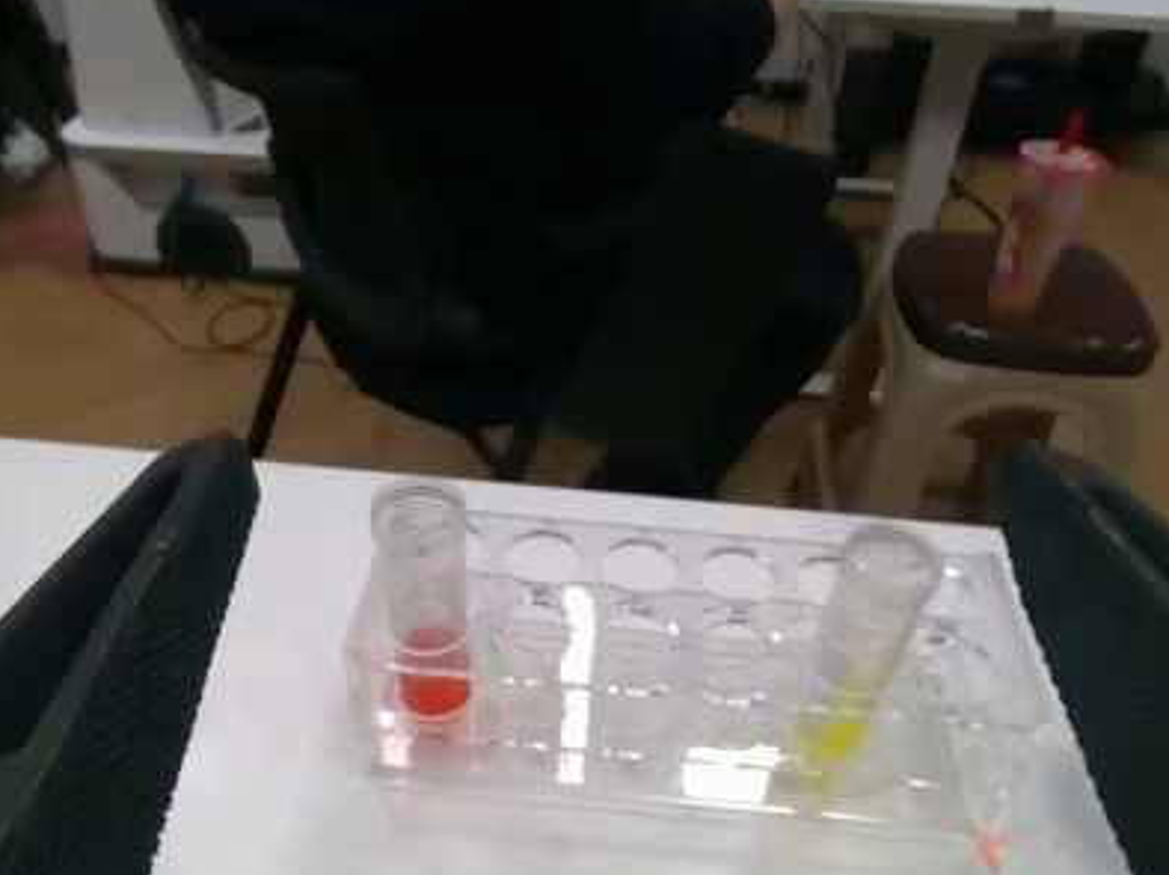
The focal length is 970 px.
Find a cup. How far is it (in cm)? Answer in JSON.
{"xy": [1057, 173], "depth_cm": 102.0}
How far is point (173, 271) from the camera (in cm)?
205.3
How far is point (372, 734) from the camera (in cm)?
38.4
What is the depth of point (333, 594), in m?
0.44
